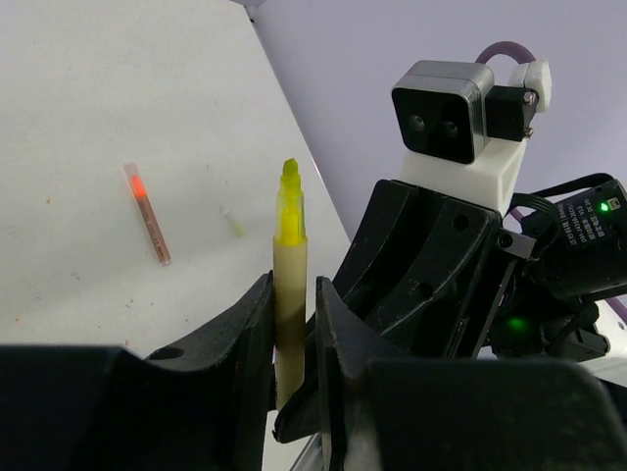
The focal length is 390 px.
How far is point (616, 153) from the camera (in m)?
0.606
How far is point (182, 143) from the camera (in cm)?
50.6
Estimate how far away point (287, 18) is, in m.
0.774
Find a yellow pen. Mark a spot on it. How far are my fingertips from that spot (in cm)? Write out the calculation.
Where the fingertips would meet: at (296, 283), depth ≈ 14.9 cm
Yellow pen: at (290, 239), depth ≈ 12.8 cm
Ahead = object depth − fingertip depth = 12.8 − 14.9 = -2.1 cm
Right of the fingertips ≈ -0.1 cm
Down from the fingertips ≈ -1.7 cm
Total distance = √(ahead² + right² + down²) = √((-2.1)² + (-0.1)² + (-1.7)²) = 2.7 cm
